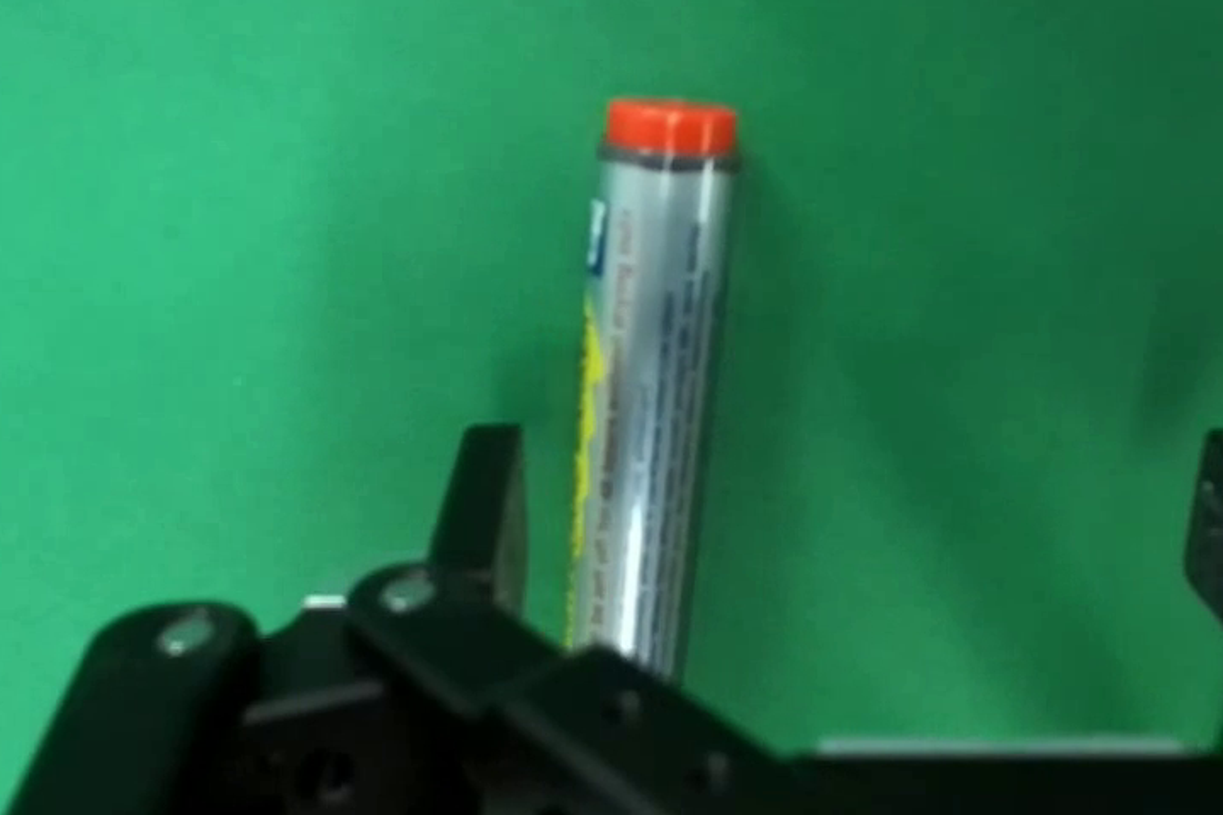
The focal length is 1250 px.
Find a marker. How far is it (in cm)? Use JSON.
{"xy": [668, 160], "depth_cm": 16.1}
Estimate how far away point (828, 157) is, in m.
0.172
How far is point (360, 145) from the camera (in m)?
0.169
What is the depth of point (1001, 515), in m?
0.187
